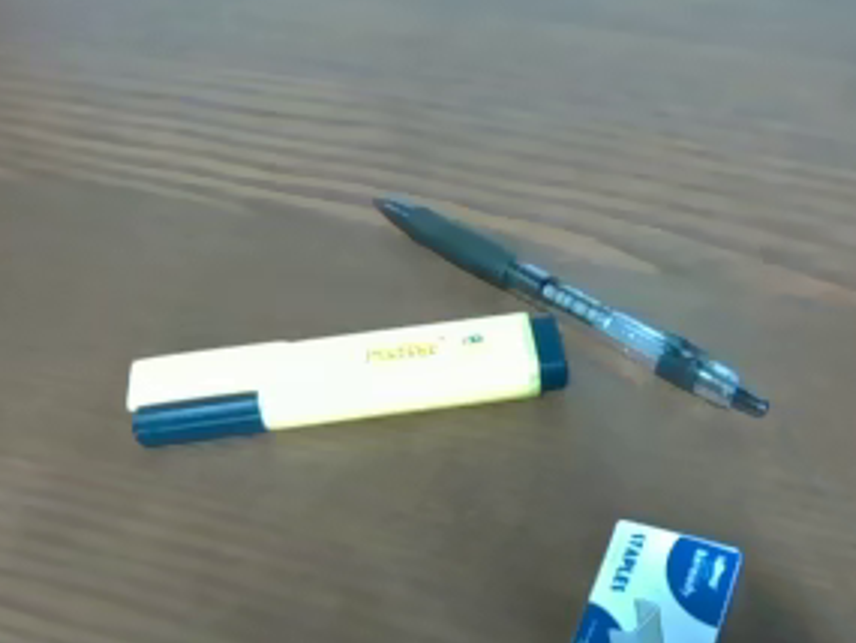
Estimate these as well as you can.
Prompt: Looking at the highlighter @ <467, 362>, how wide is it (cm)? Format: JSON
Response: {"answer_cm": 2.2}

